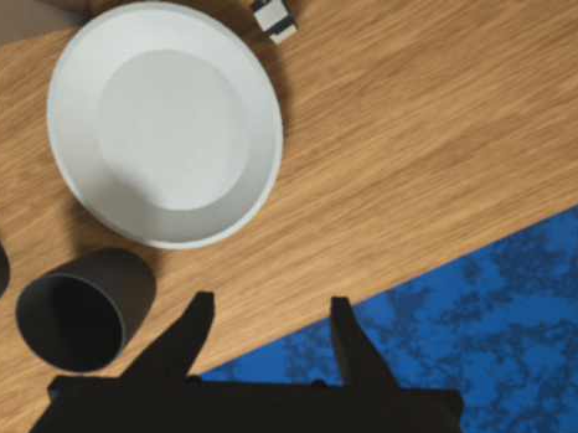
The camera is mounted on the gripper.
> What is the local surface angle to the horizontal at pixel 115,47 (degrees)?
37°
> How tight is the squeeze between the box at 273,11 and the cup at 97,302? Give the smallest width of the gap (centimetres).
20.3cm
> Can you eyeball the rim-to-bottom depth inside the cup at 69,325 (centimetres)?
6.2cm
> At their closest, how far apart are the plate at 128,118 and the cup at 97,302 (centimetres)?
1.9cm
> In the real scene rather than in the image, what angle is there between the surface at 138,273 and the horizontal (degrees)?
83°
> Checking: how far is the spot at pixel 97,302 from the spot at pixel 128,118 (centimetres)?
16.5cm
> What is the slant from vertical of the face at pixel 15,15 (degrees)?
0°
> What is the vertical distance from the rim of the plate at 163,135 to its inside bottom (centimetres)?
1.8cm
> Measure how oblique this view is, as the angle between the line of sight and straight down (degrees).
17°
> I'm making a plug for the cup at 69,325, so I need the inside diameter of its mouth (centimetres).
8.0cm
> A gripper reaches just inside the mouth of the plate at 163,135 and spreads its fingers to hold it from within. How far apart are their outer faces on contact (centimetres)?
16.8cm
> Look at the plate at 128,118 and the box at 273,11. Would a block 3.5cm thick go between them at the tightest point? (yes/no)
No
